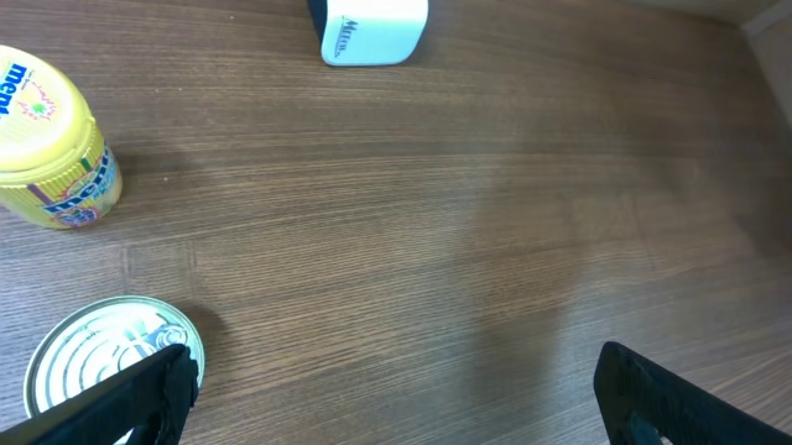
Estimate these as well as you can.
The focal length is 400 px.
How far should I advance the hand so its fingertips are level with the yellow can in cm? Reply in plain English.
Ignoring sideways offset, the yellow can is ahead of the fingertips along the approach axis by 9.4 cm.
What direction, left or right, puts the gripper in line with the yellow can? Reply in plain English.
Relative to the gripper, the yellow can is on the left.
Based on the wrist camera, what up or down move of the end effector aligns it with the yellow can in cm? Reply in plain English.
Seen from the wrist camera, the yellow can sits off the gripper axis vertically, at 1.8 cm up.
